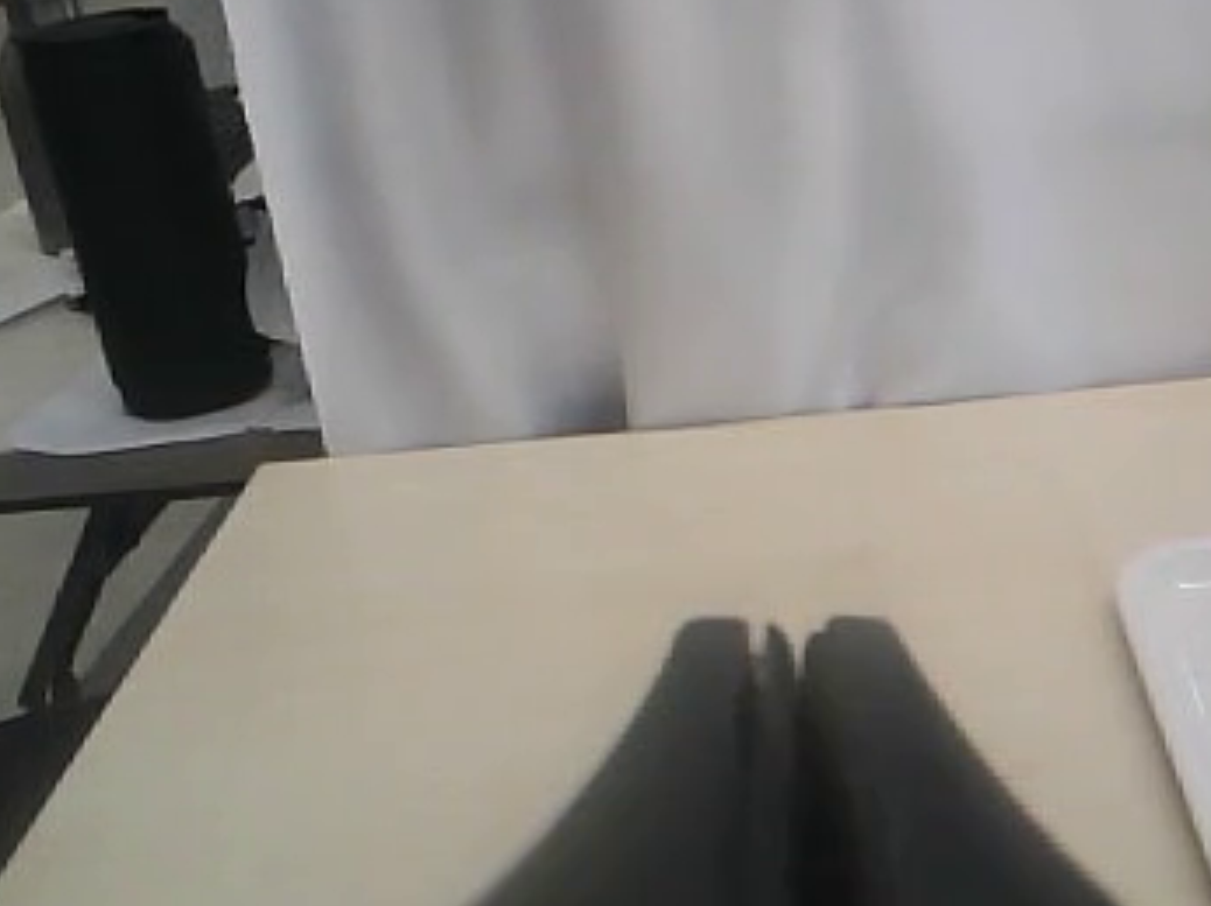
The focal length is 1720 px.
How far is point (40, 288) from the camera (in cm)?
109.3
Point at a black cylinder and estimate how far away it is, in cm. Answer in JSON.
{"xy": [120, 99], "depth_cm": 82.0}
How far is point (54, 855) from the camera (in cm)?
53.0
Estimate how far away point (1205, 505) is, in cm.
65.5
